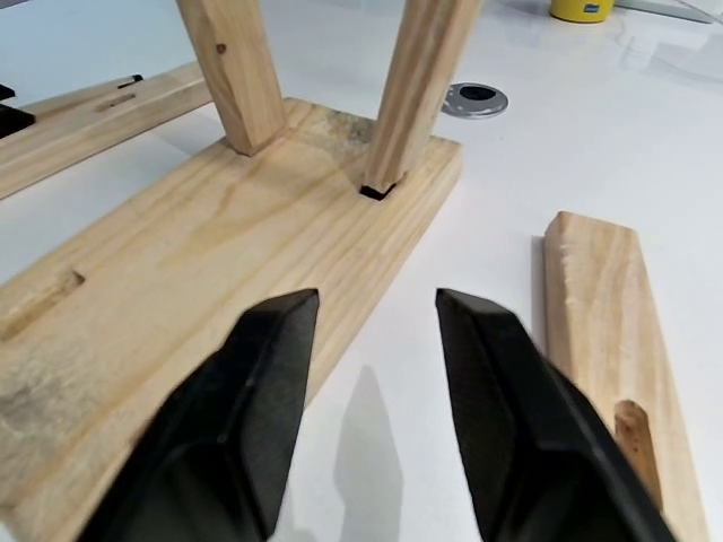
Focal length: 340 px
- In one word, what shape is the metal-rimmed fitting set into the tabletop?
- Round
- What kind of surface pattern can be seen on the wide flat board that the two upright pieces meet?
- It shows natural wood grain with light and slightly darker streaks.
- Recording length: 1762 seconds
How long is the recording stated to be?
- 1762 seconds
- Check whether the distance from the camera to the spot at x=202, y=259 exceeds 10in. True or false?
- false
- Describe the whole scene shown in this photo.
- Several pale wooden pieces lie on a white tabletop, with two upright wooden pieces meeting a wide board. Two black gripper fingers reach in from the bottom edge. Part of a yellow object is visible at the top right.
